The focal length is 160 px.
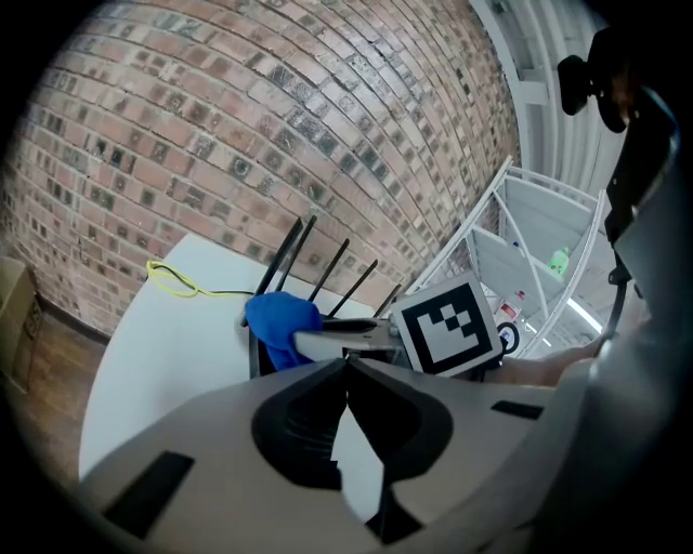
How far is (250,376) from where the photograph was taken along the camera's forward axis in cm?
20.1

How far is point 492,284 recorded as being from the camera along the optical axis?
1.113 metres

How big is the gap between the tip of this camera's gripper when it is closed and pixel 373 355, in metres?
0.024

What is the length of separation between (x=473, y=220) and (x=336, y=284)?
82.4cm

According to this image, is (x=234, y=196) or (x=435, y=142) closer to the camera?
(x=234, y=196)

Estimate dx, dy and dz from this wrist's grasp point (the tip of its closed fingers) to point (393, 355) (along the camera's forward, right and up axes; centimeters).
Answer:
(0.1, 2.8, -0.7)

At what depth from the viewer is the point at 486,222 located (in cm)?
93.5

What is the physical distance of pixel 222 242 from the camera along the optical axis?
15.81 inches

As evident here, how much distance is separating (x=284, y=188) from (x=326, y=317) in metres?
0.363

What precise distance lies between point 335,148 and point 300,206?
0.628 feet

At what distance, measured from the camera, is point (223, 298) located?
28.1 cm

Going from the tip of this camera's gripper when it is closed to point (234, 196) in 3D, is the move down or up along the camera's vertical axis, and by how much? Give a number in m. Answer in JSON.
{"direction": "up", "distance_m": 0.257}

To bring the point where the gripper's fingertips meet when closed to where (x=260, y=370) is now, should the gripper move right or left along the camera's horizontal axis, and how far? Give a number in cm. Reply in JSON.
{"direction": "left", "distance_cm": 12.2}

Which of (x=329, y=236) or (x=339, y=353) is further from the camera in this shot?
(x=329, y=236)

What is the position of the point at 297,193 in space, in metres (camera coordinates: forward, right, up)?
(0.420, -0.134, 0.228)

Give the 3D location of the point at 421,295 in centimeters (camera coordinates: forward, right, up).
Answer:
(10.5, 5.3, -1.5)

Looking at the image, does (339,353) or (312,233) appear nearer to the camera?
(339,353)

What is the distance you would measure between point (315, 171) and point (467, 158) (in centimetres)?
73.5

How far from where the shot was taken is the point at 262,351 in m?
0.214

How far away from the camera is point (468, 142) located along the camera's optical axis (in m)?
0.522

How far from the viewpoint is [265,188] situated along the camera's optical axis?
14.92 inches

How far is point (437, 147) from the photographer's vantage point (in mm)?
494

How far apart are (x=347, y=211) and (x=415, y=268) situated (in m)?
0.528

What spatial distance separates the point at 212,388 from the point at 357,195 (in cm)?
57.2

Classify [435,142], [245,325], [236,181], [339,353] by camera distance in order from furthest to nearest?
1. [435,142]
2. [236,181]
3. [245,325]
4. [339,353]

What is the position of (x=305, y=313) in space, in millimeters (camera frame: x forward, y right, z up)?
(188, -46, -47)

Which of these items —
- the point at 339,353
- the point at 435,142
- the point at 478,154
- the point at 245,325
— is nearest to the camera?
the point at 339,353
